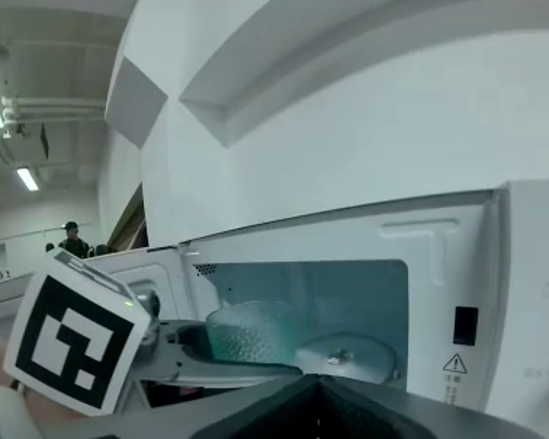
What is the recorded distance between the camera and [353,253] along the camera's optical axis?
124mm

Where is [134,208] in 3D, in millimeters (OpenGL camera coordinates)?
(-1124, 119, -1720)

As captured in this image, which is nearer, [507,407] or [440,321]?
[507,407]

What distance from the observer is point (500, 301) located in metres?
0.05

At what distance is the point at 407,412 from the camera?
0.148ft

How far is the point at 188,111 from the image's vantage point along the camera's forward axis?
27.59 inches

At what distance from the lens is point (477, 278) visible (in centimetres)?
7.1

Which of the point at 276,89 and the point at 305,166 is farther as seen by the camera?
the point at 276,89

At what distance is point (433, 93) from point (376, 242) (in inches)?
14.80

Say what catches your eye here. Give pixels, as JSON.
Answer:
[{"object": "cup", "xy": [241, 330]}, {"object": "turntable hub", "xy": [350, 355]}]

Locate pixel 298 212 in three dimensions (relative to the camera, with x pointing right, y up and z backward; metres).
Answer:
(0.057, 0.017, -0.537)

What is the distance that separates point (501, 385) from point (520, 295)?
40 mm

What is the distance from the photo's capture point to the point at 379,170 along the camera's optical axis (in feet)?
1.27

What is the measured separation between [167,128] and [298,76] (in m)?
0.40

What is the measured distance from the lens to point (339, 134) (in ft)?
1.48

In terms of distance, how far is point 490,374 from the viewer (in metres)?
0.05

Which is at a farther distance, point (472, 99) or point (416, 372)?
point (472, 99)

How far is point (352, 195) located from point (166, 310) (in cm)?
38.3
